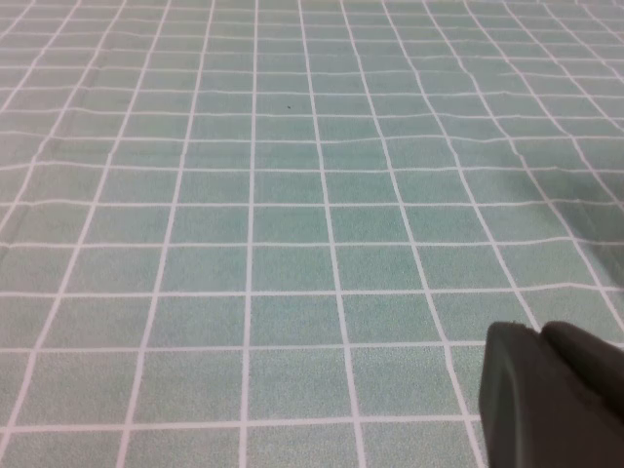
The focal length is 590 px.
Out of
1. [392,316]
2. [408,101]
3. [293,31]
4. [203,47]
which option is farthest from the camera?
[293,31]

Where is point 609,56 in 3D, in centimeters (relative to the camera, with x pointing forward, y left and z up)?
(57.8, -29.1, 18.6)

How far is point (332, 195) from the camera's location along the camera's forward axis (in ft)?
1.239

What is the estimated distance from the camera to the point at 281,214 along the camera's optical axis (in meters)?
0.361

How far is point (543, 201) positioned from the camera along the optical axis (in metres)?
0.383

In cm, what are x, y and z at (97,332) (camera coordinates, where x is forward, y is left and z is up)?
(28.1, 10.0, -4.0)

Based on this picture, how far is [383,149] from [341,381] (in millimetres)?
209

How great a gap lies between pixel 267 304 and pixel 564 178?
233 mm

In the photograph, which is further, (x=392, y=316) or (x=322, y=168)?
(x=322, y=168)

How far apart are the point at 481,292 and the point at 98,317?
19.5cm

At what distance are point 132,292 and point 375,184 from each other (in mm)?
172

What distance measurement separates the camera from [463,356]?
0.281 m

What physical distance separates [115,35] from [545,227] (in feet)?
1.381

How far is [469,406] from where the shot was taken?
26.0 cm

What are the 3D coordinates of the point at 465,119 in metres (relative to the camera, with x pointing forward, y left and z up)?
(0.464, -0.122, 0.100)

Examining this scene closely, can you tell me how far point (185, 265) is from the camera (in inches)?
12.61

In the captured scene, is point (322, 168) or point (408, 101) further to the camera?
point (408, 101)

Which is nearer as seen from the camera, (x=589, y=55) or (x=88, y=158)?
(x=88, y=158)

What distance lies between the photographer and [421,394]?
0.863 feet

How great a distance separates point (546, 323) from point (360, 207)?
0.423 ft

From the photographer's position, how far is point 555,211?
0.375 m

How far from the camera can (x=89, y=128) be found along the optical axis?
1.398 ft

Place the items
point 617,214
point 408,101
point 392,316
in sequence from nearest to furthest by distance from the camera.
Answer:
1. point 392,316
2. point 617,214
3. point 408,101
